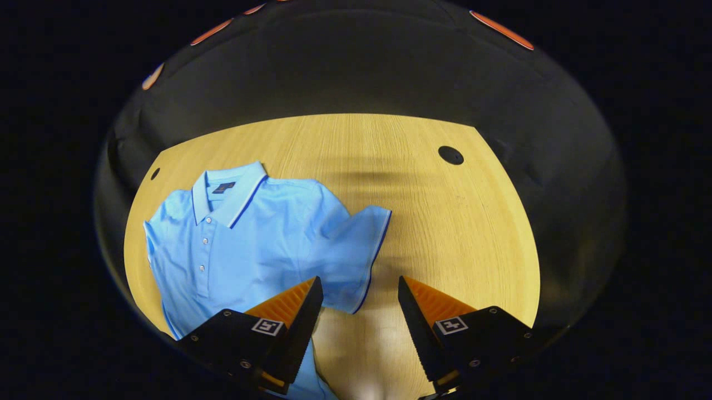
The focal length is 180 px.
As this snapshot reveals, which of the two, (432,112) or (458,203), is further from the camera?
(432,112)

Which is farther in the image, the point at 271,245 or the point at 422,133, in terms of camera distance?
the point at 422,133

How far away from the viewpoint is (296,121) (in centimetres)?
33.9

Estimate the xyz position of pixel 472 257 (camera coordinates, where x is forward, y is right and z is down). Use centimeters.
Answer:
(18.7, 15.0, 7.8)

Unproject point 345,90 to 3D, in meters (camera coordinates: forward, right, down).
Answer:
(0.284, -0.022, -0.255)

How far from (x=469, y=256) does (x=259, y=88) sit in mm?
490

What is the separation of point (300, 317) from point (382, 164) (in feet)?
0.82

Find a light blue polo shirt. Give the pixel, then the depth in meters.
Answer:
[245, 244], 0.192 meters

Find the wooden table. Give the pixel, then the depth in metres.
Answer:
(445, 222), 0.216 metres

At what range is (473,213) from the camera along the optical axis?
22.4 cm

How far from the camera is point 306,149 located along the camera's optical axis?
11.37 inches

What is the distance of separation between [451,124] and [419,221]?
12.70 inches

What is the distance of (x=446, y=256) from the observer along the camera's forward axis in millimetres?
190

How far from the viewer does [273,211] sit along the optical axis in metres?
0.21

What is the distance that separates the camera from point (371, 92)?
11.30 inches

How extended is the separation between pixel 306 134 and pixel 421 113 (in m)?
0.26

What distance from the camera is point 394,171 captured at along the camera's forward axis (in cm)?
26.2

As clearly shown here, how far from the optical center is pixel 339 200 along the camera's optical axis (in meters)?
0.23

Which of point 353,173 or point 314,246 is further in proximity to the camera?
point 353,173
